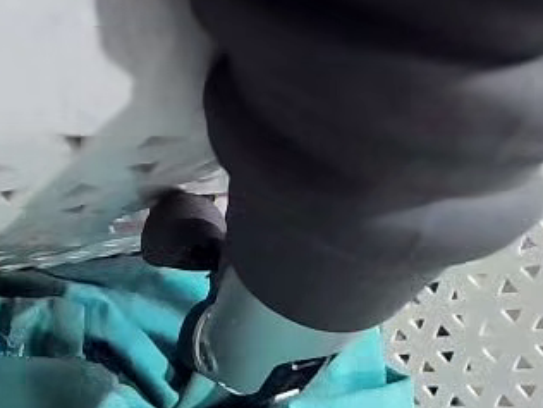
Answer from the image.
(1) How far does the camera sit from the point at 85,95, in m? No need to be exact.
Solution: 0.07 metres
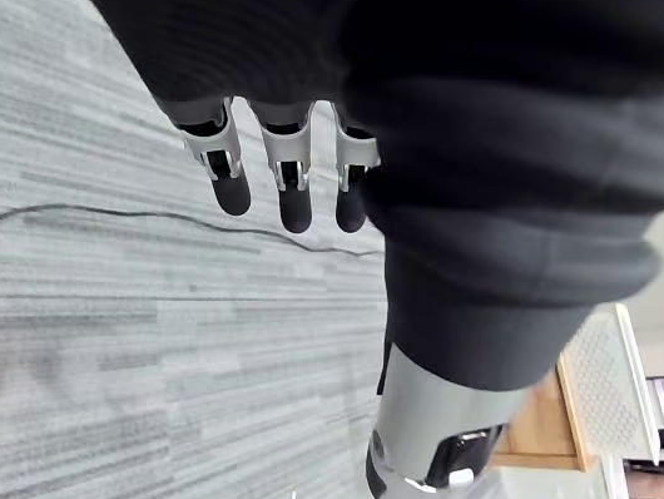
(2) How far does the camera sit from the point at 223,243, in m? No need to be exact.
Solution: 0.82 metres
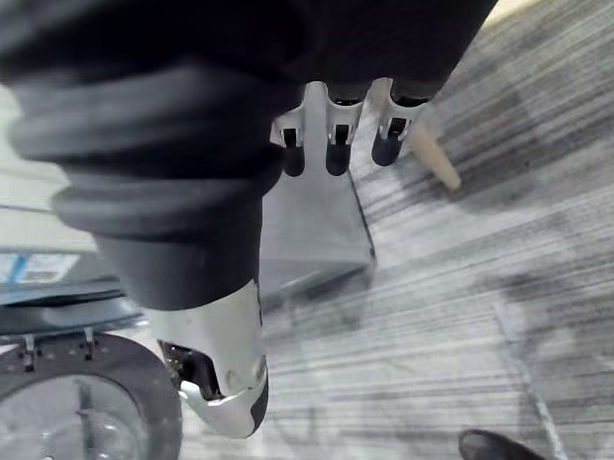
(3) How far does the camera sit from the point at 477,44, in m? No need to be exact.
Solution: 0.57 metres
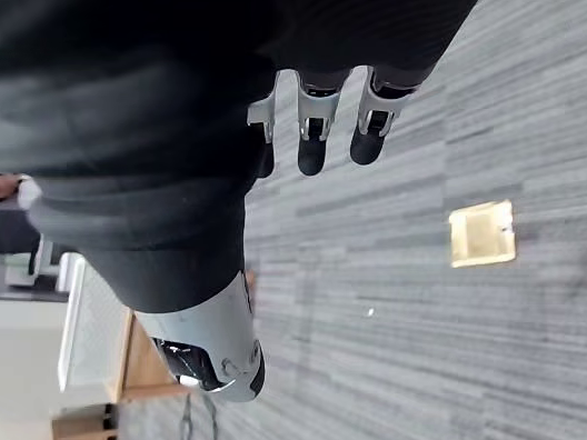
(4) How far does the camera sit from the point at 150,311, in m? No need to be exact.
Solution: 0.08 metres
